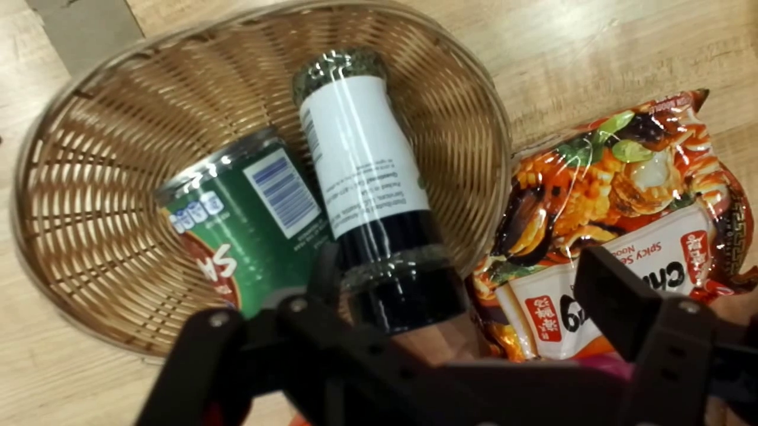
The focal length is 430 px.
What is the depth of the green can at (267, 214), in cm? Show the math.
True size ≈ 5.7 cm
Edge pixels: (195, 261), (309, 187)
Apparent size = √((309 - 195)² + (261 - 187)²) = 136 px
Depth = focal length × true size / apparent size = 430 × 5.7 / 136 = 18.0 cm
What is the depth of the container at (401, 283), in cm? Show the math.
True size ≈ 12.1 cm
Edge pixels: (342, 49), (411, 329)
Apparent size = √((411 - 342)² + (329 - 49)²) = 288 px
Depth = focal length × true size / apparent size = 430 × 12.1 / 288 = 18.1 cm
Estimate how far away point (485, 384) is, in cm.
8.7
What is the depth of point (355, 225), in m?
0.172
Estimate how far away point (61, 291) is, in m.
0.205
